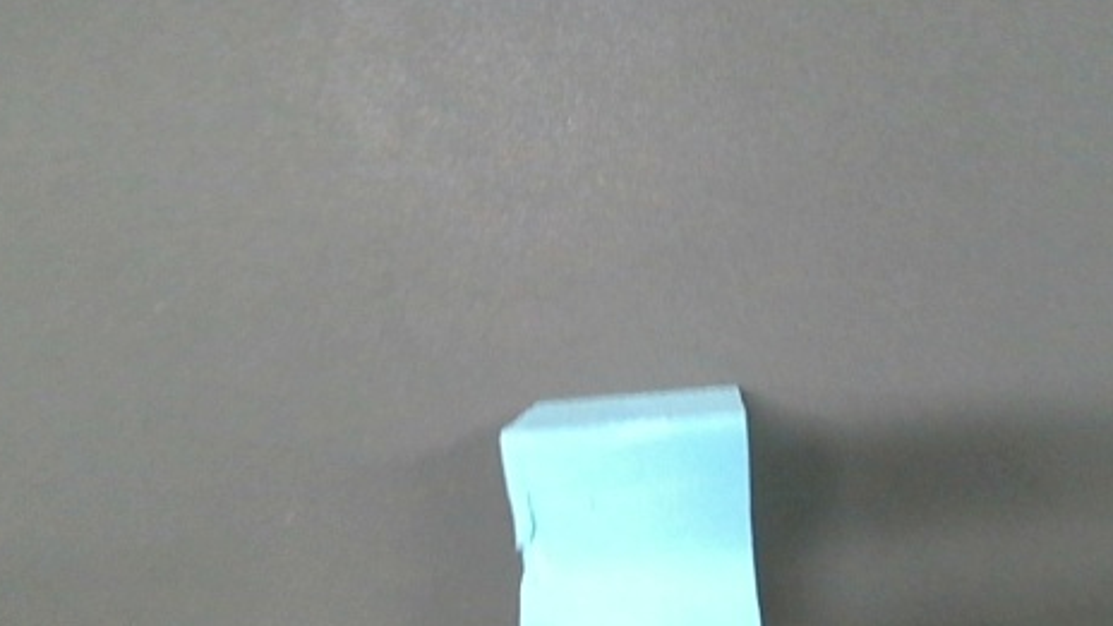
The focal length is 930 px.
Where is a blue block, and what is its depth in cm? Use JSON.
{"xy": [624, 485], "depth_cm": 21.4}
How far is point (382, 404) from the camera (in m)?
0.269
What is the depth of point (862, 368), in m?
0.263
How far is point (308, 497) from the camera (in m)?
0.275
